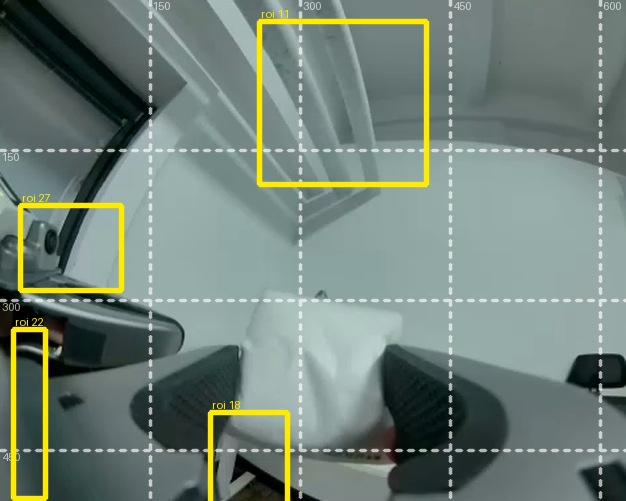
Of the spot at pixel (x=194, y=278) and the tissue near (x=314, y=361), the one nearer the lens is the tissue near (x=314, y=361).
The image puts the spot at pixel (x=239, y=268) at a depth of 938 millimeters.
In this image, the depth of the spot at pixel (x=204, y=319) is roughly 770 millimeters.
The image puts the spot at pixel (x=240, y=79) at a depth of 694 millimeters.
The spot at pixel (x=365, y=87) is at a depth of 1700 millimeters.
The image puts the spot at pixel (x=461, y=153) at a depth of 1086 millimeters.
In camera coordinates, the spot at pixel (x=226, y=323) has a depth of 876 millimeters.
